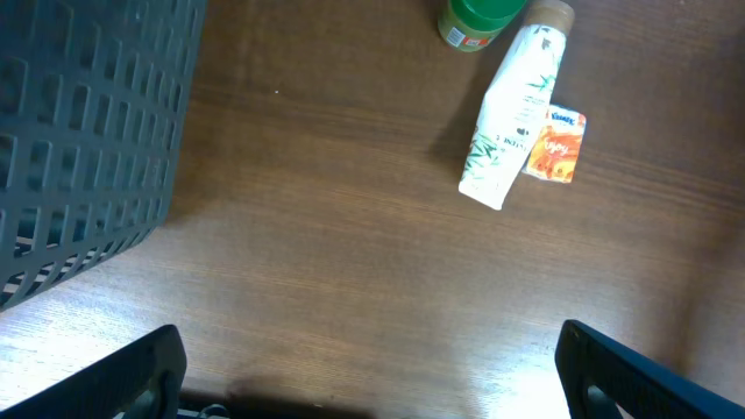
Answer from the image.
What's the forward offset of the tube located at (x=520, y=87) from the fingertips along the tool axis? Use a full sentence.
The forward distance from the fingertips along the approach axis to the tube located at (x=520, y=87) is 33.0 centimeters.

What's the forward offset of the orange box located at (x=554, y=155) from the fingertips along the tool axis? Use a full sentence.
The forward distance from the fingertips along the approach axis to the orange box located at (x=554, y=155) is 31.5 centimeters.

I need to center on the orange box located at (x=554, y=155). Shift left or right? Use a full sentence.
Measured against the claw, the orange box located at (x=554, y=155) lies right.

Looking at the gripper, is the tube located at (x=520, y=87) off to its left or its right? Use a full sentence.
Measured against the claw, the tube located at (x=520, y=87) lies right.

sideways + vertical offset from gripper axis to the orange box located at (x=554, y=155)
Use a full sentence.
The in-plane displacement from the gripper axis to the orange box located at (x=554, y=155) amounts to 19.1 centimeters to the right and 5.1 centimeters down.

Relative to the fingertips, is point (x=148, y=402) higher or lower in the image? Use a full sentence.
In the image, point (x=148, y=402) appears lower than the fingertips.

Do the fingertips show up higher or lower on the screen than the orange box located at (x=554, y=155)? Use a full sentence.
In the photo, the fingertips appear lower than the orange box located at (x=554, y=155).

